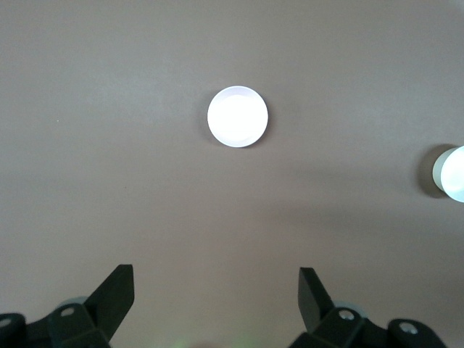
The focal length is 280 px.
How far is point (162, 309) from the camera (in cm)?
68.0
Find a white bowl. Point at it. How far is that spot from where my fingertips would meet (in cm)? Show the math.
Where the fingertips would meet: at (216, 283), depth ≈ 16.4 cm
White bowl: at (451, 172), depth ≈ 56.9 cm
Ahead = object depth - fingertip depth = 56.9 - 16.4 = 40.5 cm
Right of the fingertips ≈ 45.4 cm
Down from the fingertips ≈ -7.1 cm
Distance = sqrt(ahead^2 + right^2 + down^2) = sqrt(40.5^2 + 45.4^2 + (-7.1)^2) = 61.3 cm
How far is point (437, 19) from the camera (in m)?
0.549
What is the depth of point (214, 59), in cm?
58.1
